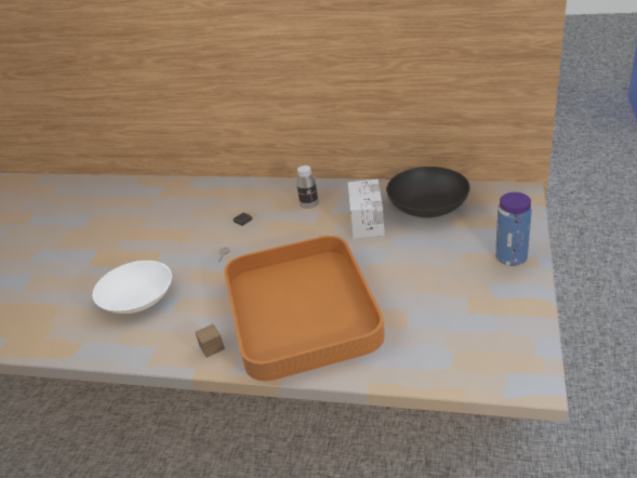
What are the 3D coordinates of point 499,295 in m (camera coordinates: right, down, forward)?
(0.340, 0.107, 1.203)

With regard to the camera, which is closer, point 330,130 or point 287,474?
point 330,130

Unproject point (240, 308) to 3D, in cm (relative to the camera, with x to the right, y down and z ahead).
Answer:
(-15.0, 13.5, 125.9)

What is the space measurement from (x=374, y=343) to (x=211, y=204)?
650mm

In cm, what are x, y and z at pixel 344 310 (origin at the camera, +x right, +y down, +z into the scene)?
(4.9, 13.6, 121.7)

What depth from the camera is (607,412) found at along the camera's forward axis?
1.98 metres

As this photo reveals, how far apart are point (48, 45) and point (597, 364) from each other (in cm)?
190.0

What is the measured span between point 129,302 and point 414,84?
30.16 inches

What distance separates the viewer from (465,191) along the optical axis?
144.6cm

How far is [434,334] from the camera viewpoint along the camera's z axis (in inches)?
44.95

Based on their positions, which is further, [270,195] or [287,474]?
[287,474]

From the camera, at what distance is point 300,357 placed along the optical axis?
1.09 m

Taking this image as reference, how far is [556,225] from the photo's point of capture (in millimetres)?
2791

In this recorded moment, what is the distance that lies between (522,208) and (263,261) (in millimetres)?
530

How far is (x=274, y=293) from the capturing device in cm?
128.4

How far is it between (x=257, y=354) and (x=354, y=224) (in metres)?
0.38

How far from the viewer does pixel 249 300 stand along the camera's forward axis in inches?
50.27

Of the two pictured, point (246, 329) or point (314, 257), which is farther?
point (314, 257)

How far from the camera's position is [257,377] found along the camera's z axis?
110.2 cm

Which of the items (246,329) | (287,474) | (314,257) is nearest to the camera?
(246,329)

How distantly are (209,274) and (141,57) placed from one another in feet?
1.85

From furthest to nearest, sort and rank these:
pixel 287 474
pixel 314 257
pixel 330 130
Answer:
pixel 287 474
pixel 330 130
pixel 314 257

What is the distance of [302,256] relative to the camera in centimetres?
136.5
